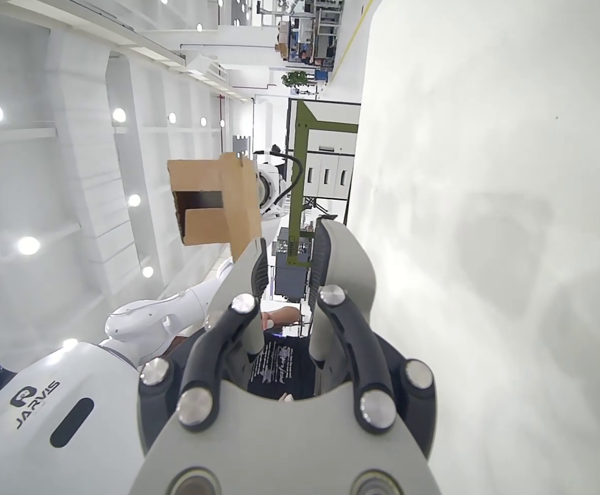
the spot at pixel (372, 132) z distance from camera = 48.4 cm
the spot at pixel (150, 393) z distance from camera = 6.5 cm
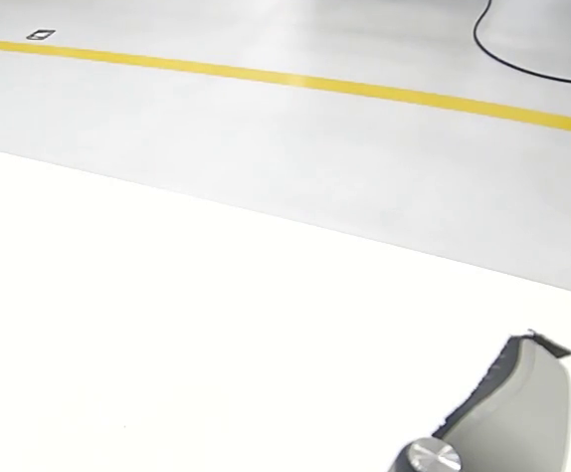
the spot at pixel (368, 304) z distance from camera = 39.4 cm
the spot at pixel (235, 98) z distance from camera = 187.5 cm
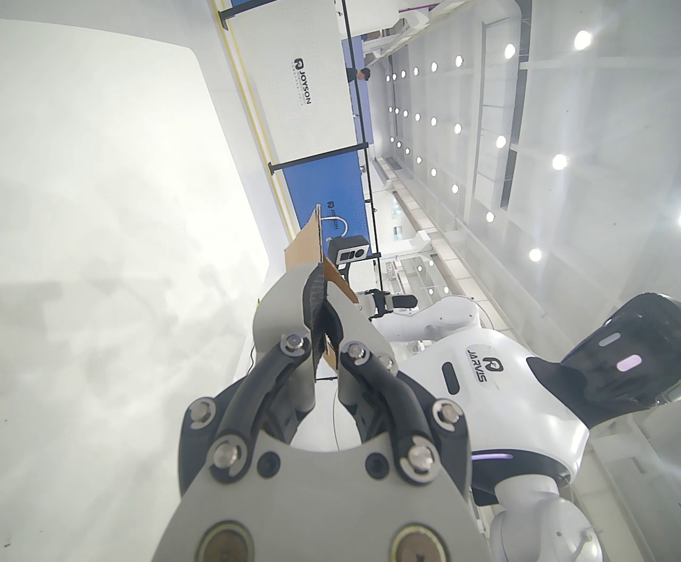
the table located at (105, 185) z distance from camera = 30.2 cm
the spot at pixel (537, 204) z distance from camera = 435.1 cm
